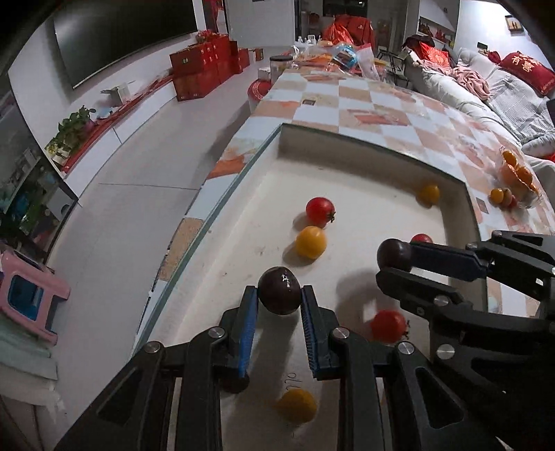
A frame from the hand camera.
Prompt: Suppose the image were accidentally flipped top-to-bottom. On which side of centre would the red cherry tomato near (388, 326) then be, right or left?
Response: Right.

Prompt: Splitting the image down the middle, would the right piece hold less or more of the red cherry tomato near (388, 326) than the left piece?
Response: More.

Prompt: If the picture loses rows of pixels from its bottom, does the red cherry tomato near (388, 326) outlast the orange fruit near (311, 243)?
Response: No.

